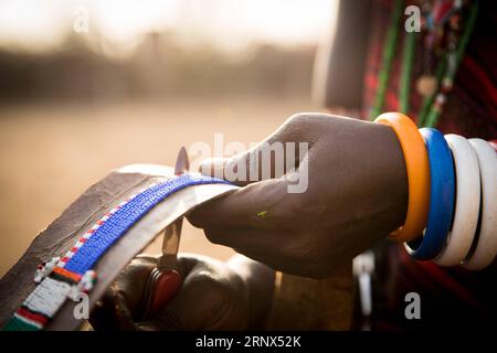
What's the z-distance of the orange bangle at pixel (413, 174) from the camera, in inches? Around 15.4 in
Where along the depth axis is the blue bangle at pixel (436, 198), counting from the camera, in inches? Around 15.3 in
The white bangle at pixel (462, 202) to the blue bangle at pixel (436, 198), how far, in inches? Around 0.7 in
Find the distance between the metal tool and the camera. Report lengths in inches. Around 16.4 in
